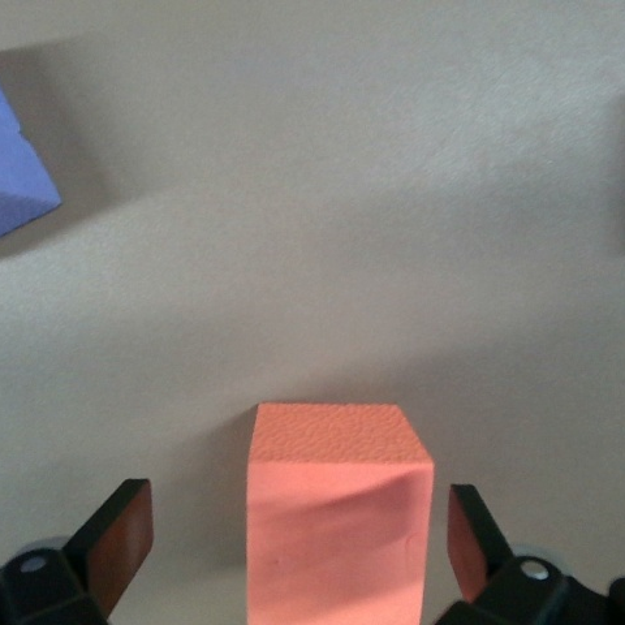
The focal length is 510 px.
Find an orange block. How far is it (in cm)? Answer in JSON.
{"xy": [337, 474], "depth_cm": 15.5}
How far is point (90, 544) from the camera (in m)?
0.12
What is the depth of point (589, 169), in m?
0.21
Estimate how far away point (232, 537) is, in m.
0.22
